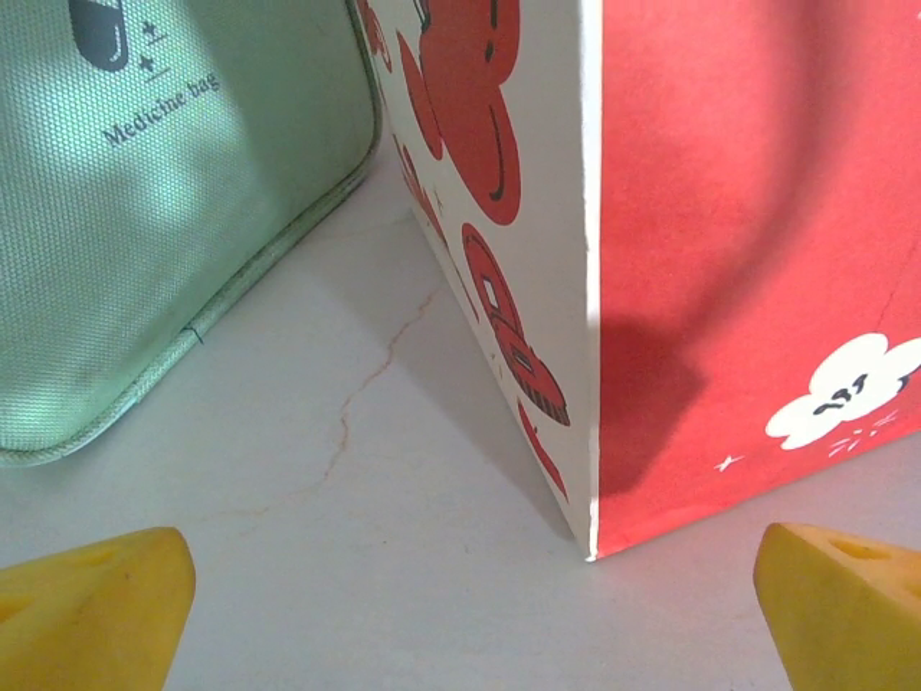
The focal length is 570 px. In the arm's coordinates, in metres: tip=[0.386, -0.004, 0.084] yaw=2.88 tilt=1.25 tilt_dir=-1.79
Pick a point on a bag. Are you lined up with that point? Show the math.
Bag: pixel (180, 136)
Going straight down, the gripper lands at: (512, 680)
Gap right in the image ≈ -0.110 m
Gap up in the image ≈ 0.169 m
Image right, in the arm's axes = (cos(yaw), sin(yaw)) = (cos(2.88), sin(2.88)) = (-0.966, 0.259)
Image up, in the arm's axes = (-sin(yaw), cos(yaw)) = (-0.259, -0.966)
Move = gap right × image right + gap up × image up = -0.110 × (-0.966, 0.259) + 0.169 × (-0.259, -0.966) = (0.062, -0.192) m
Target = tip + move = (0.386, -0.004) + (0.062, -0.192) = (0.448, -0.196) m
Distance to move = √(0.062² + (-0.192)²) = 0.202 m
Lined up (within 0.02 m)? 0.202 ≥ 0.02, so no
